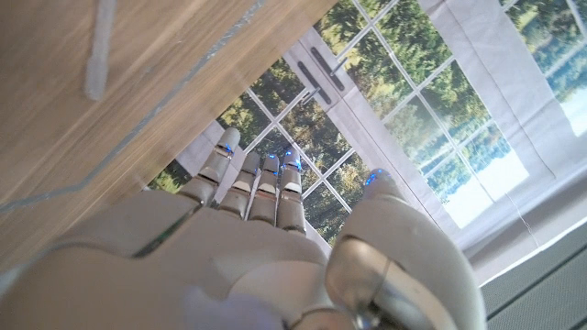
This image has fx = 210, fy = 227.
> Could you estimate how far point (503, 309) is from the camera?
1050 millimetres.
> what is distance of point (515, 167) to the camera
579 millimetres.
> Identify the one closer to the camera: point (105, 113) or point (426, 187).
Point (105, 113).
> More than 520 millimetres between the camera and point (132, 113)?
No.
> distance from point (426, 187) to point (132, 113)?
677 millimetres.
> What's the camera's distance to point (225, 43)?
278 millimetres.
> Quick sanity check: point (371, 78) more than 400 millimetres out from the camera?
Yes.
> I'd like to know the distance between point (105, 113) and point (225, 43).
160 millimetres.
